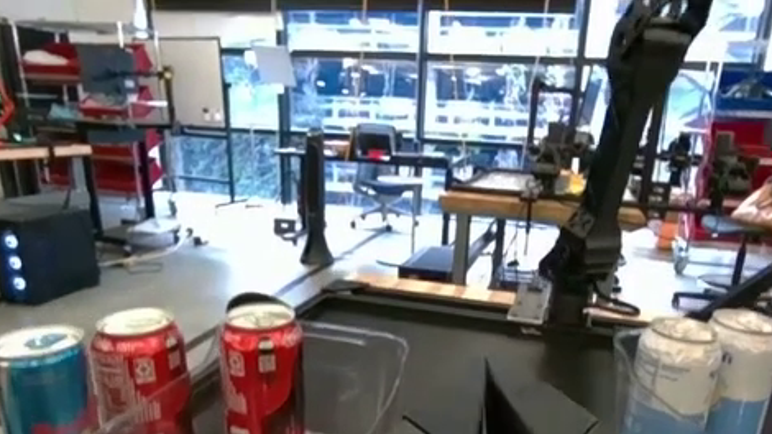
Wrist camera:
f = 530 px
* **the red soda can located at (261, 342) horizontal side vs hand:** left
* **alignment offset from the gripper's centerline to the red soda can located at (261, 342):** left by 142 mm, down by 122 mm
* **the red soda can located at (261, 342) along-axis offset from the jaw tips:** 268 mm
